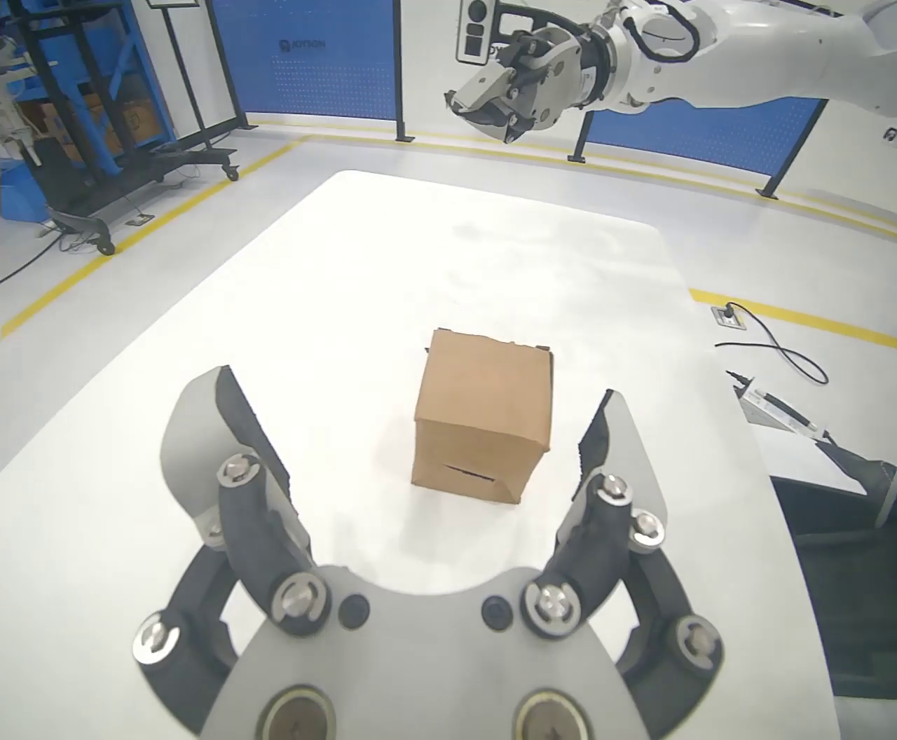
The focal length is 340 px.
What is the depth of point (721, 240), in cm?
176.4
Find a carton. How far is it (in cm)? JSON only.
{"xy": [483, 418], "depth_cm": 18.5}
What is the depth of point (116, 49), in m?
1.782
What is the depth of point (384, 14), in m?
2.133
